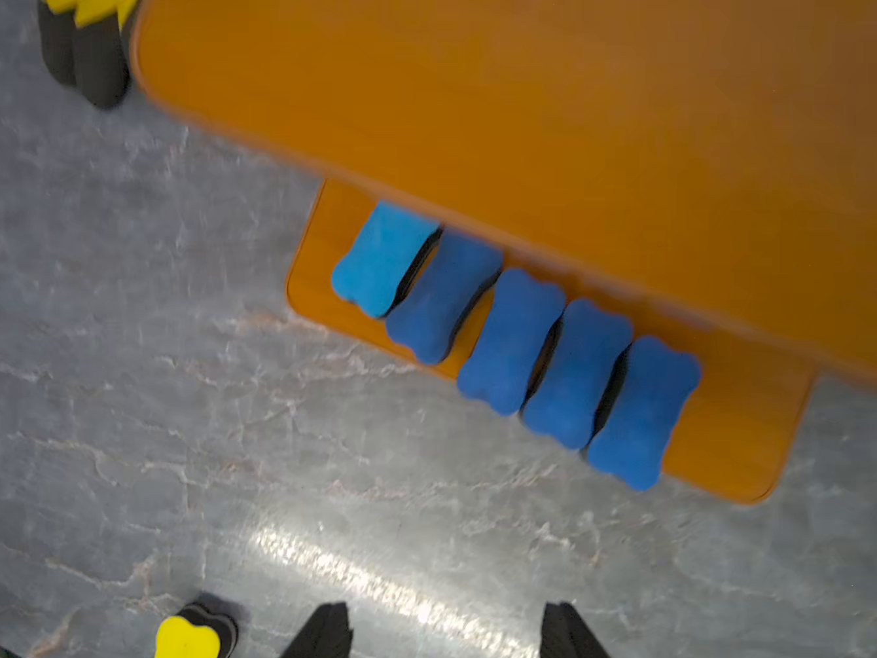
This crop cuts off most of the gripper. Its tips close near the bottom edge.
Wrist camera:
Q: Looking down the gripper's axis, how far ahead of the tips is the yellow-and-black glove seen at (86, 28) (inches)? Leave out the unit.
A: 10.4
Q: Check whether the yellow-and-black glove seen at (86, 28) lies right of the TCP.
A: no
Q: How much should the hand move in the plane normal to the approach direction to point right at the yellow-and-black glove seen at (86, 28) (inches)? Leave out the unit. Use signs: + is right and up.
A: (-8.6, 5.8)
